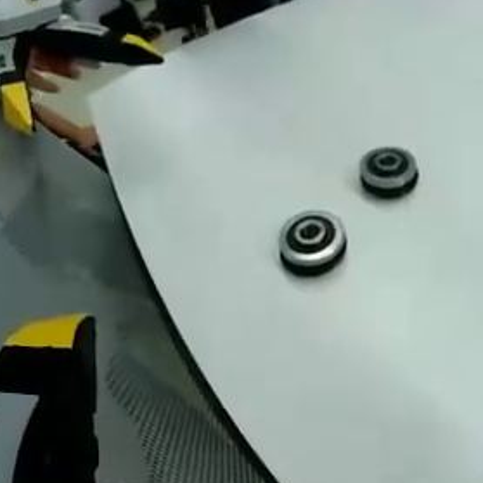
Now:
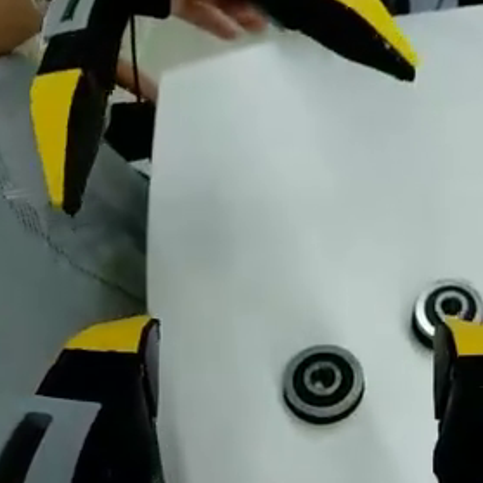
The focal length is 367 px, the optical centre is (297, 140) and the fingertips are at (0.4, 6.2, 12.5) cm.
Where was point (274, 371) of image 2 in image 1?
[267, 253]
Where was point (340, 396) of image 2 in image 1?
[328, 241]
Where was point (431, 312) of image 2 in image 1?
[374, 166]
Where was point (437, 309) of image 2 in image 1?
[376, 164]
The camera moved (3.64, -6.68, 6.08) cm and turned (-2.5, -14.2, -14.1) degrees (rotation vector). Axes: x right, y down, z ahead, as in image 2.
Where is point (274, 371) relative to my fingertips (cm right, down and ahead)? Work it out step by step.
Same point in image 1: (267, 253)
Lens distortion: too large to triangulate
Depth ≈ 18.3 cm
Right of the camera ≈ -1.4 cm
Down from the camera ≈ 13.5 cm
From the fingertips = (right, down, depth) - fingertips = (-1.4, 13.5, 18.3) - (0.4, 6.2, 12.5) = (-1.8, 7.3, 5.8) cm
If I closed now, would that point be between the fingertips? no
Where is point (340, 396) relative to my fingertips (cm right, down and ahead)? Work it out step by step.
Same point in image 1: (328, 241)
Lens distortion: too large to triangulate
Depth ≈ 15.0 cm
Right of the camera ≈ 2.1 cm
Down from the camera ≈ 12.8 cm
From the fingertips = (right, down, depth) - fingertips = (2.1, 12.8, 15.0) - (0.4, 6.2, 12.5) = (1.7, 6.6, 2.5) cm
If I closed now, would that point be between the fingertips? no
